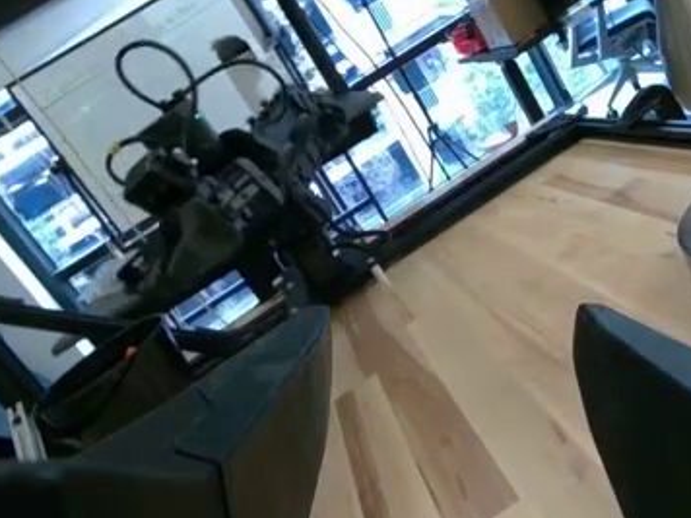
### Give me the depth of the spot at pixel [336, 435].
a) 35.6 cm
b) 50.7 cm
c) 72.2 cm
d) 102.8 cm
b

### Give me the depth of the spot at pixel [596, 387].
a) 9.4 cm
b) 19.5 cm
a

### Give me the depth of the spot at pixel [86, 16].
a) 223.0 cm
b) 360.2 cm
b

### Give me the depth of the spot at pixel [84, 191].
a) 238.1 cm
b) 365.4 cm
b

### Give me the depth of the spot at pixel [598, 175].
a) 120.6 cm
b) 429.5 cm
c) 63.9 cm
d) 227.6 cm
c

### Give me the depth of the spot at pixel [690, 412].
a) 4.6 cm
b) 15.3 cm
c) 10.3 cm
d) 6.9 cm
d

